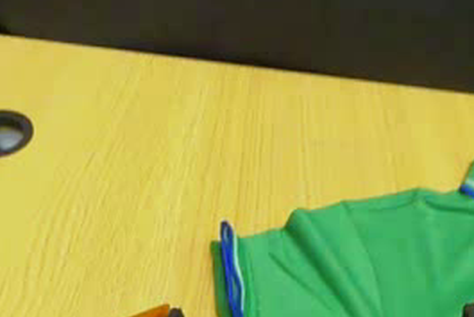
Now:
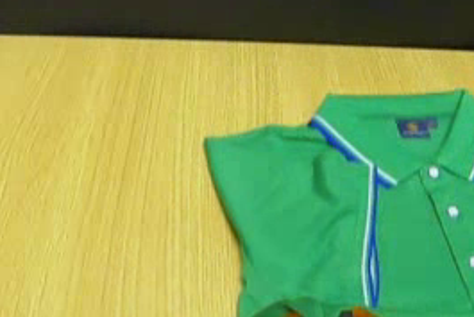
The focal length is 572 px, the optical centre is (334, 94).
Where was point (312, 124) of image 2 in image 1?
[465, 191]
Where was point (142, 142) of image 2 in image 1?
[254, 200]
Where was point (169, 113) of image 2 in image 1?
[280, 163]
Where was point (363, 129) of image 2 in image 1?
out of view
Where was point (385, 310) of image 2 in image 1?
out of view
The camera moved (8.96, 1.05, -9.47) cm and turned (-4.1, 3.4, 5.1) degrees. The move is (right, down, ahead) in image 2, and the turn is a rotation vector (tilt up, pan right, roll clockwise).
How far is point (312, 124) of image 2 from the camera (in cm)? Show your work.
In image 1: (465, 191)
Lens distortion: too large to triangulate
Estimated depth ≈ 48.4 cm
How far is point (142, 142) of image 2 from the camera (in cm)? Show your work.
In image 1: (254, 200)
Lens distortion: too large to triangulate
Estimated depth ≈ 43.6 cm
